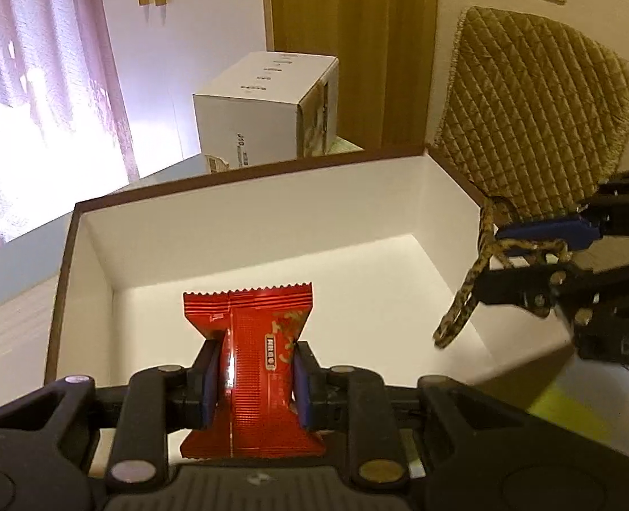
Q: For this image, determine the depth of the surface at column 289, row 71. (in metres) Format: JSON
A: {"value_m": 0.513}
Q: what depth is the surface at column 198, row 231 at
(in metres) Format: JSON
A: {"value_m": 0.396}
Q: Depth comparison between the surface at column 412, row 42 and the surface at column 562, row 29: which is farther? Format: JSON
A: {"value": "surface at column 412, row 42"}
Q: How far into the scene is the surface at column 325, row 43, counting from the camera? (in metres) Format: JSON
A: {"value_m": 0.668}
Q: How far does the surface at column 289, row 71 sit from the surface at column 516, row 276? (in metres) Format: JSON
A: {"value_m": 0.440}
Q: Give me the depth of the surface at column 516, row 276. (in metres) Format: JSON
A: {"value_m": 0.167}
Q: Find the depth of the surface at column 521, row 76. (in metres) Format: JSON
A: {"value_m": 0.755}
